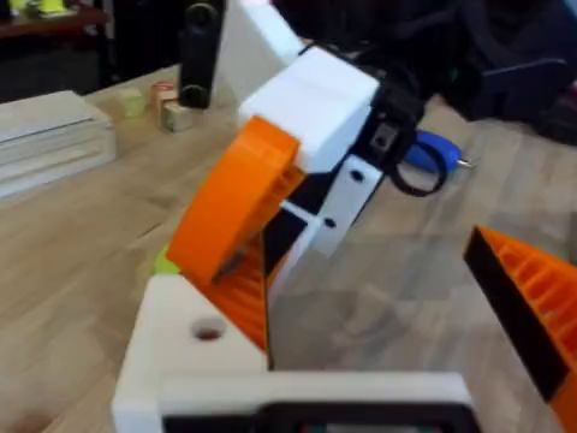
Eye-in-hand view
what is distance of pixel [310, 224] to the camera Maybe 23.6 centimetres.
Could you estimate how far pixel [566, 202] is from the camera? Maybe 56.7 centimetres.
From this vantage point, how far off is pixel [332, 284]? About 40.2 centimetres.
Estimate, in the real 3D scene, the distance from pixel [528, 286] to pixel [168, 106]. Looks like 54.4 centimetres.
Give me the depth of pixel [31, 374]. Depth: 29.6 centimetres.
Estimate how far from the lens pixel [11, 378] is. It's 29.2 centimetres away.
